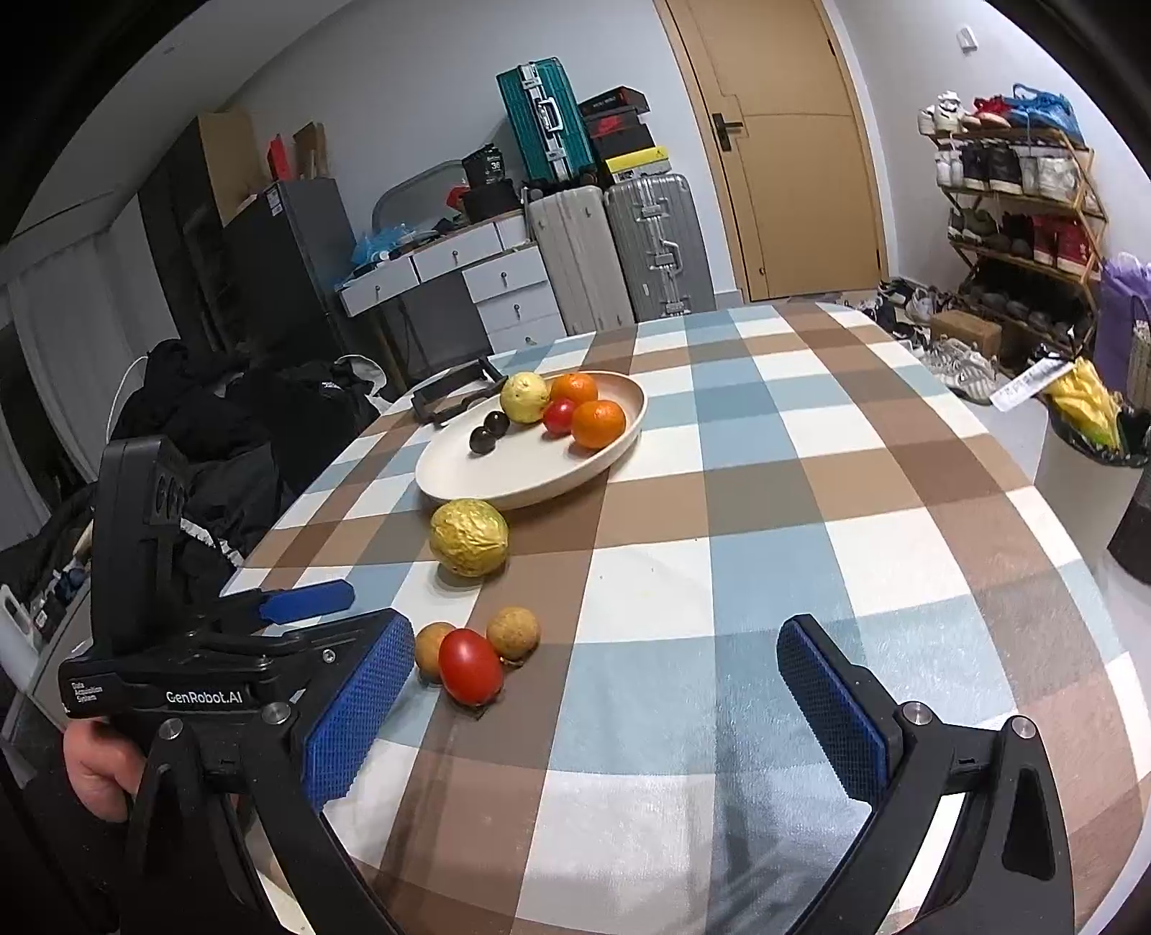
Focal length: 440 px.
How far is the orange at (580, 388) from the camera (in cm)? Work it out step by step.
Actual span ~ 4.3 cm
Endpoints: (551, 388), (597, 388)
Span in the image = 597 - 551 = 46 px
Depth = focal length * actual span / span in the image = 440 * 4.3 / 46 = 41.1 cm
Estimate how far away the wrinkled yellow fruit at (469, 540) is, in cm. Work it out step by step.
Actual span ~ 4.6 cm
Endpoints: (469, 499), (469, 577)
Span in the image = 577 - 499 = 78 px
Depth = focal length * actual span / span in the image = 440 * 4.6 / 78 = 25.9 cm
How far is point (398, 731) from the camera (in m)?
0.19
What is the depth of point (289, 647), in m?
0.15
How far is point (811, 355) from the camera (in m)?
0.41
